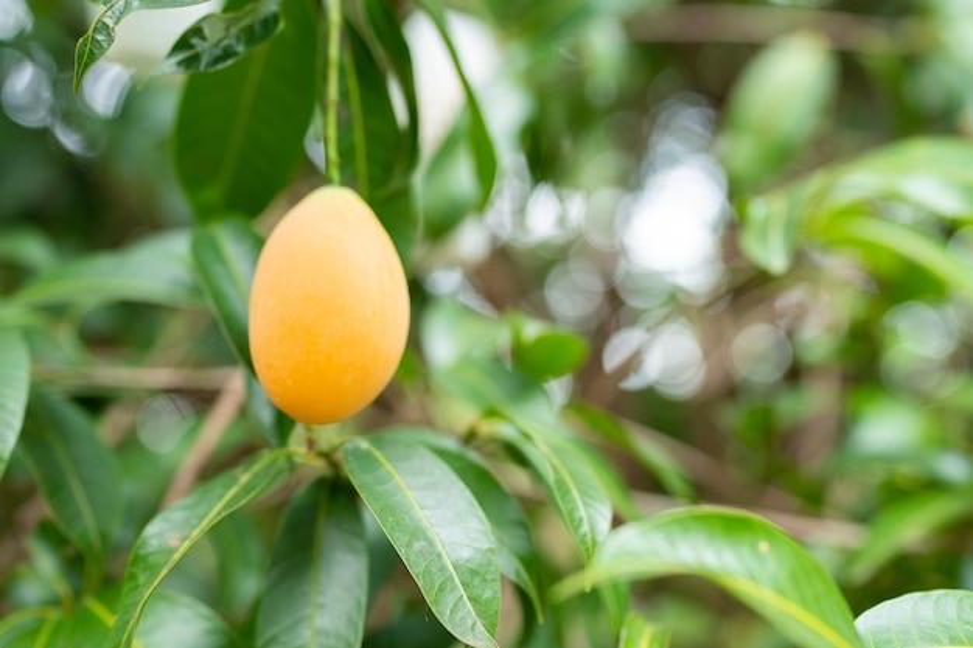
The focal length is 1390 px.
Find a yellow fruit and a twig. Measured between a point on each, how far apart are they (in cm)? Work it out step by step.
Yellow fruit: at (327, 308), depth ≈ 34.9 cm
Twig: at (136, 378), depth ≈ 52.4 cm
Difference in the image plane ≈ 9.5 cm
Depth difference = 52.4 − 34.9 = 17.5 cm
Total distance = √(difference in the image plane² + depth difference²) = √(9.5² + 17.5²) = 19.9 cm
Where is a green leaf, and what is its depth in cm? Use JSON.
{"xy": [375, 140], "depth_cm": 42.7}
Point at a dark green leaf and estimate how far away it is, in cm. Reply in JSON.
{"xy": [490, 505], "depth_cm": 39.6}
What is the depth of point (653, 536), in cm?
36.2
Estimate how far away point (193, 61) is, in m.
0.368
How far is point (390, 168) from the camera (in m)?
0.432
